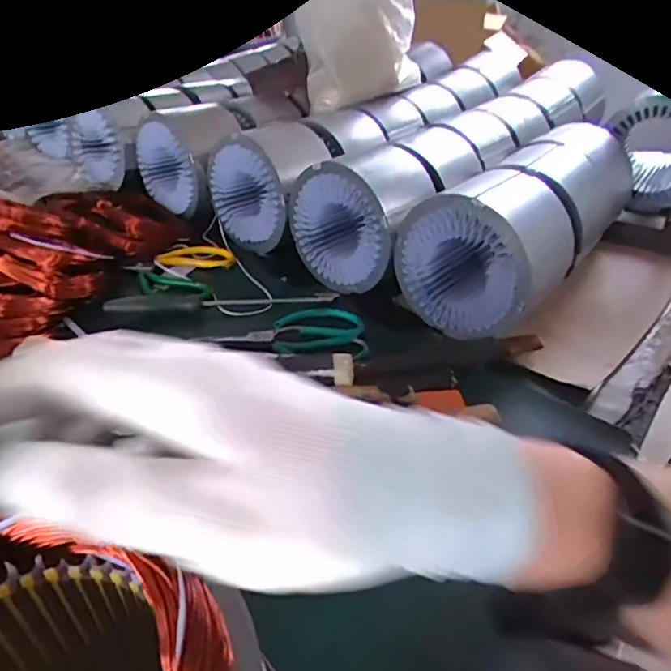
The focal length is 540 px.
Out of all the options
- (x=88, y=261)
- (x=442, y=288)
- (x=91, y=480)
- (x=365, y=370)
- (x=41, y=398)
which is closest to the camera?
(x=91, y=480)

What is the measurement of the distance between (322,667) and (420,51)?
1.266 m

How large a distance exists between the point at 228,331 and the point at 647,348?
0.477 meters

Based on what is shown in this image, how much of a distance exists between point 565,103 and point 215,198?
0.659 meters

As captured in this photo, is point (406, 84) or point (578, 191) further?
point (406, 84)

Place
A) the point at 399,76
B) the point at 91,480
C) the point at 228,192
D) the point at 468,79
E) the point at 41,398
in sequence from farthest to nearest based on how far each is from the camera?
the point at 468,79
the point at 399,76
the point at 228,192
the point at 41,398
the point at 91,480

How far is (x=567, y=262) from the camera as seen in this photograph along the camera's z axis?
23.09 inches

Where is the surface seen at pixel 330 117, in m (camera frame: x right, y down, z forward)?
(-0.009, -0.353, 0.865)

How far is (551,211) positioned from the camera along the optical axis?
57.2cm

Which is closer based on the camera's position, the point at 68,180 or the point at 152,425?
the point at 152,425

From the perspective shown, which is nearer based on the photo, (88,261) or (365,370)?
(365,370)

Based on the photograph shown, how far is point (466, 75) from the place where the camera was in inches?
42.98

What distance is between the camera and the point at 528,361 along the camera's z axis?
1.847ft

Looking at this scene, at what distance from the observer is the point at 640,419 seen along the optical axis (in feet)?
1.673

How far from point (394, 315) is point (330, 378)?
0.192m

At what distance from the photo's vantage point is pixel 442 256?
0.555m

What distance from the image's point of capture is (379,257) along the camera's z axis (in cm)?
61.6

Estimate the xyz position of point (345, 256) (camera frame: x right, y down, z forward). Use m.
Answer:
(0.012, -0.096, 0.650)

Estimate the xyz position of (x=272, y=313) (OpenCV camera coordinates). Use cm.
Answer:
(-7.5, -2.7, 63.9)

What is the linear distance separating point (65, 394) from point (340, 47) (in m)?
0.855

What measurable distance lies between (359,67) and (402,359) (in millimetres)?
555

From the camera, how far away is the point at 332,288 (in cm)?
68.9

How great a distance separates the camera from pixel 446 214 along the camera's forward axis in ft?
1.749
